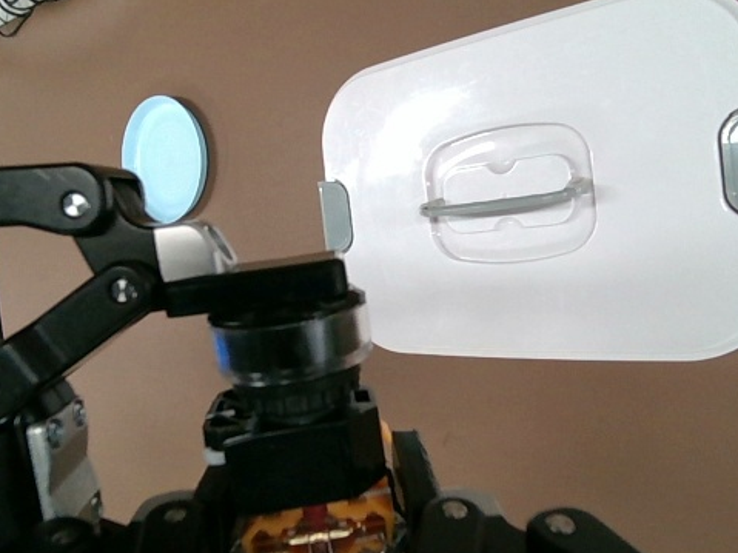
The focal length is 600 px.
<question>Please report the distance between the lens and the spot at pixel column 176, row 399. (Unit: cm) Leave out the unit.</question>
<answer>92.2</answer>
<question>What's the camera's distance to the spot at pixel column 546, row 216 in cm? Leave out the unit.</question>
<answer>41.4</answer>
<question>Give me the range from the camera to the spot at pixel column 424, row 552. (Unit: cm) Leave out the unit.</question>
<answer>10.3</answer>
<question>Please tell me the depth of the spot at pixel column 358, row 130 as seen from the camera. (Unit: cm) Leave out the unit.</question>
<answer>48.6</answer>
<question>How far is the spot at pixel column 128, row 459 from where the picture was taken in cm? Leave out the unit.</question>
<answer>101.8</answer>
